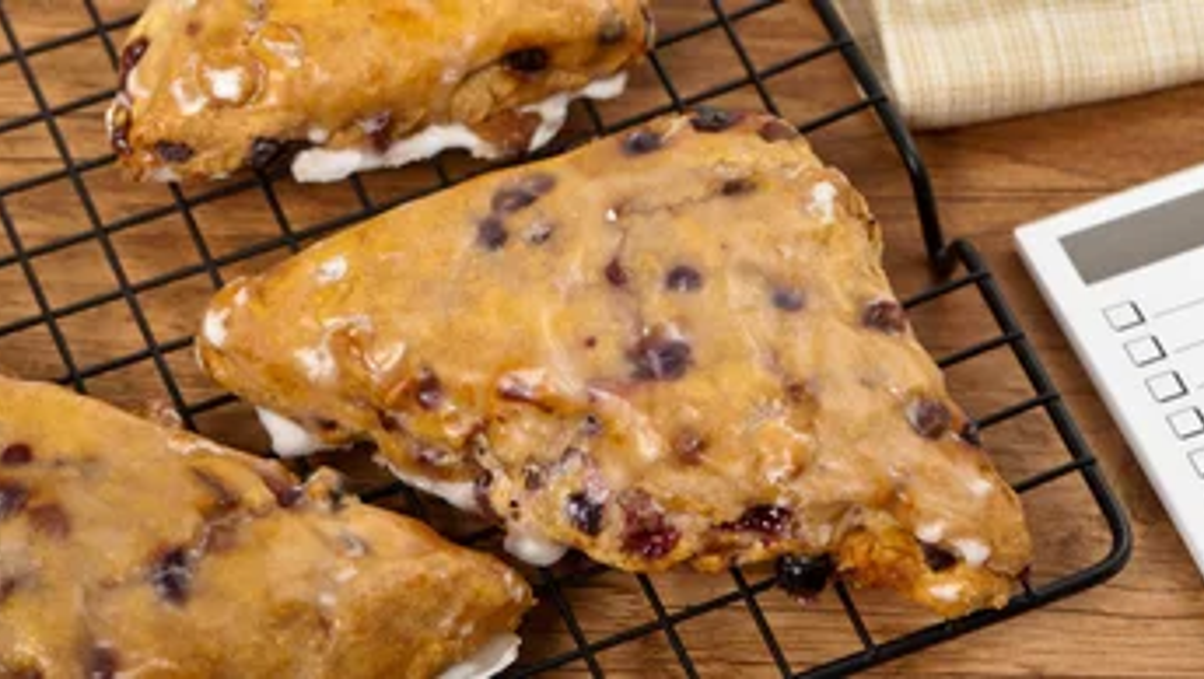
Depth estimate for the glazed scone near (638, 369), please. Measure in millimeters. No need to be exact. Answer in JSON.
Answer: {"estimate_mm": 628}
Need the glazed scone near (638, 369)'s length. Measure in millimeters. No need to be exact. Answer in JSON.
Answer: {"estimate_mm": 120}
